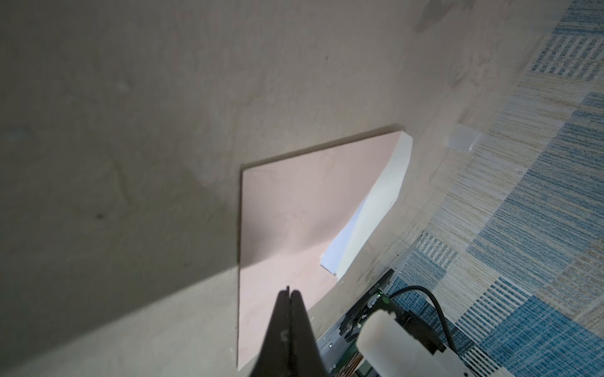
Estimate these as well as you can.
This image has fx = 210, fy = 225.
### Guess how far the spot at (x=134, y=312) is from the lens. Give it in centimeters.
7.2 centimeters.

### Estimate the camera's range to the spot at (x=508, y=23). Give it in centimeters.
18.5 centimeters.

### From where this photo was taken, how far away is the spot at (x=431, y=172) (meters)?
0.281 meters.

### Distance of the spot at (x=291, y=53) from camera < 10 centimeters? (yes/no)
Yes.

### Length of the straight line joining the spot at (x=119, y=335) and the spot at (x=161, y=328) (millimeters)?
15 millimeters.

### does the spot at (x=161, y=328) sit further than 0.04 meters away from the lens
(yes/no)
Yes.

